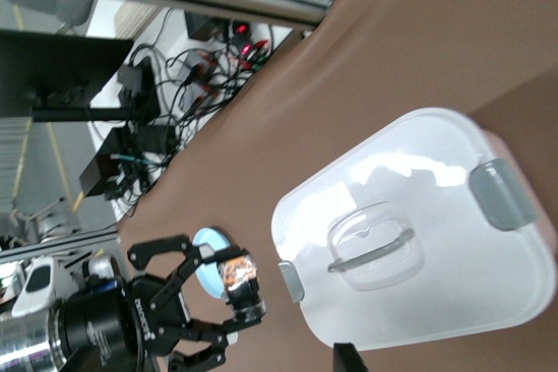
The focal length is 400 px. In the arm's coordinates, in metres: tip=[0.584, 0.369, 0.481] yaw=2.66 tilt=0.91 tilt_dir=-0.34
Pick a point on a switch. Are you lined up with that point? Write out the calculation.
Switch: pixel (243, 273)
Spot straight below the gripper: (504, 220)
Error right in the picture ≈ -0.174 m
Error up in the picture ≈ -0.062 m
Picture right, in the arm's axes = (cos(yaw), sin(yaw)) = (cos(2.66), sin(2.66)) = (-0.886, 0.463)
Picture up, in the arm's axes = (-sin(yaw), cos(yaw)) = (-0.463, -0.886)
Move = error right * picture right + error up * picture up = -0.174 * (-0.886, 0.463) + (-0.062) * (-0.463, -0.886) = (0.183, -0.026) m
Goal = tip + move = (0.584, 0.369) + (0.183, -0.026) = (0.767, 0.343) m
Length of the move = sqrt(0.183^2 + (-0.026)^2) = 0.185 m
Lined up (within 0.02 m)? 0.185 >= 0.02, so no
